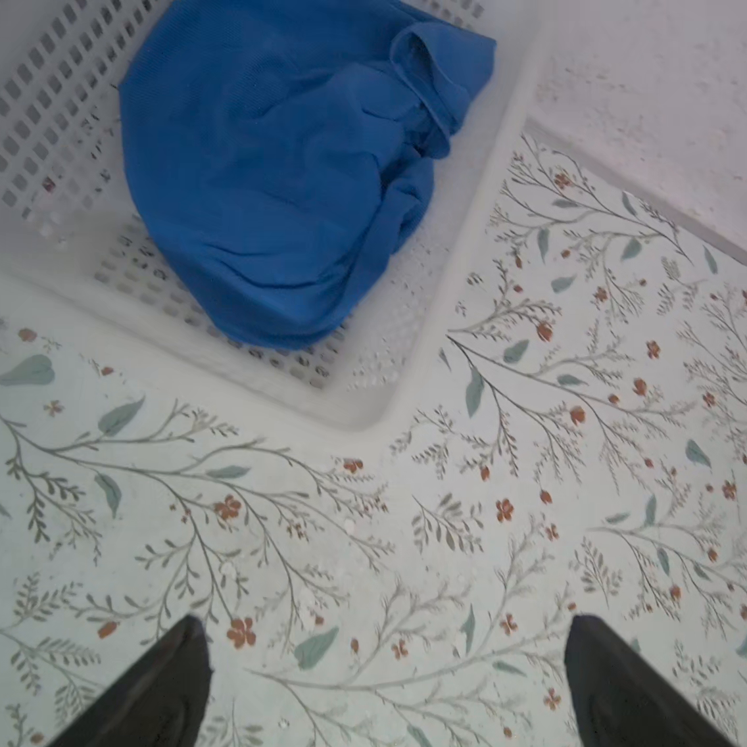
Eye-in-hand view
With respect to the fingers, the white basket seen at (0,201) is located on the left.
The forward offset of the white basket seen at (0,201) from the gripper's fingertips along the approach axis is 198mm.
